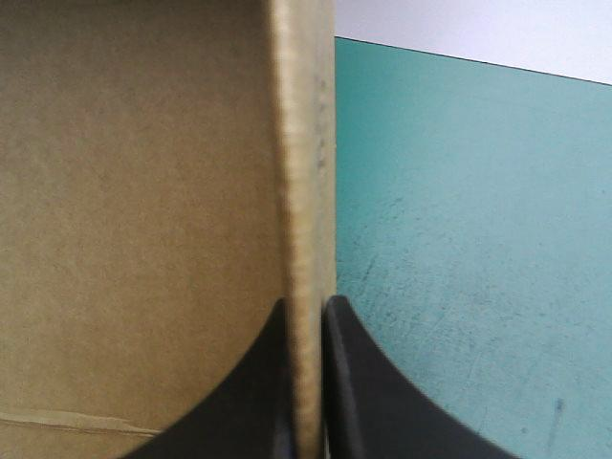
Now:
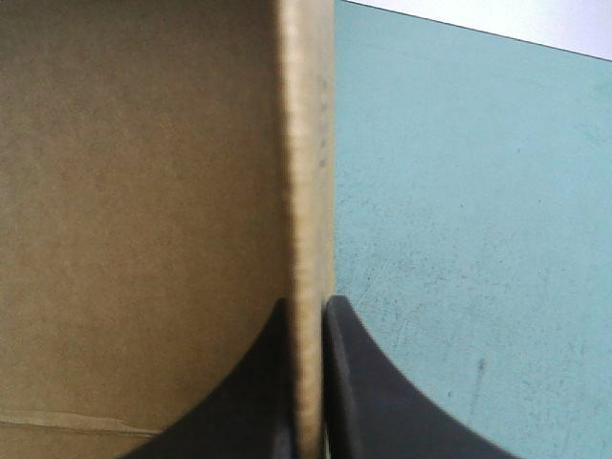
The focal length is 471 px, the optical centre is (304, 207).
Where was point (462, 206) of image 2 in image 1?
[542, 243]
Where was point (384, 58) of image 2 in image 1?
[465, 104]
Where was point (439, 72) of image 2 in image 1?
[520, 115]
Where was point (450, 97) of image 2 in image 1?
[532, 138]
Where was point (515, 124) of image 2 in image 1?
[602, 166]
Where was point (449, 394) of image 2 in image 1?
[523, 431]
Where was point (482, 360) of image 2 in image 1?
[560, 400]
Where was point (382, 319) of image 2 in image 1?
[455, 350]
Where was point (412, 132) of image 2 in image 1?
[491, 171]
